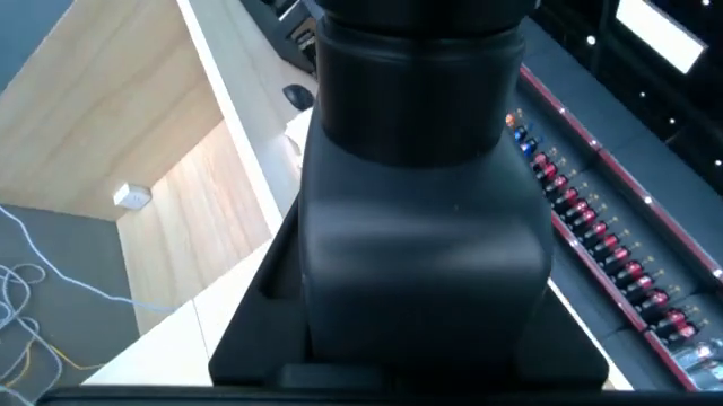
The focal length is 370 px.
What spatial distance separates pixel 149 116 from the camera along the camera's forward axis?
3.517 ft

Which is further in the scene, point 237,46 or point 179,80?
point 179,80

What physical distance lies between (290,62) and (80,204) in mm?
890

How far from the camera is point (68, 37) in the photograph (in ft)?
2.766

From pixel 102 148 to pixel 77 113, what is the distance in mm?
130

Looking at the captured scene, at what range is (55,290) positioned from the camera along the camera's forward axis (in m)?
1.068

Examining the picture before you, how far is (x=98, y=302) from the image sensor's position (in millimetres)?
1123

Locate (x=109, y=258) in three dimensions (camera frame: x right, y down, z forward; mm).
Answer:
(-841, 185, 1237)

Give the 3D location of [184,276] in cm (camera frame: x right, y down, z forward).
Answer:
(-58.0, 24.3, 122.3)

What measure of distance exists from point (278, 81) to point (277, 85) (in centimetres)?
2.1

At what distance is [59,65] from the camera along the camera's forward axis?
2.887 ft

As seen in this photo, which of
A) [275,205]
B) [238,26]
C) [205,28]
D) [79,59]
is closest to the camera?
[275,205]

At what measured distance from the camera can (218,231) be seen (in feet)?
3.874

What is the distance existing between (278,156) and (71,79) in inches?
30.90

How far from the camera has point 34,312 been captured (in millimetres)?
1001

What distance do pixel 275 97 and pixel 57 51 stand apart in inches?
24.94

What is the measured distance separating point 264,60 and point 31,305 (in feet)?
3.114

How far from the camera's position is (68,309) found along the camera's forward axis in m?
1.057

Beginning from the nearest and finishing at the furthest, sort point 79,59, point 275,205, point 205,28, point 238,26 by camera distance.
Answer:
1. point 275,205
2. point 205,28
3. point 238,26
4. point 79,59

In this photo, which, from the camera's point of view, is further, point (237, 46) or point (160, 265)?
point (160, 265)

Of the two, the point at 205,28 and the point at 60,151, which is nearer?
the point at 205,28

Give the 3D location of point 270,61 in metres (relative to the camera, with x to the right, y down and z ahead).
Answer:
(-0.180, -0.284, 0.741)

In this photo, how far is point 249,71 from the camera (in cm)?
59.4
